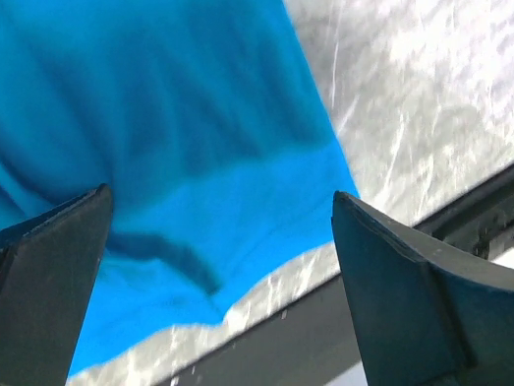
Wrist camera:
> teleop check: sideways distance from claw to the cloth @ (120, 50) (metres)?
Left: 0.034 meters
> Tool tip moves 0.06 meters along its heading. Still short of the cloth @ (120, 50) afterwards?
No
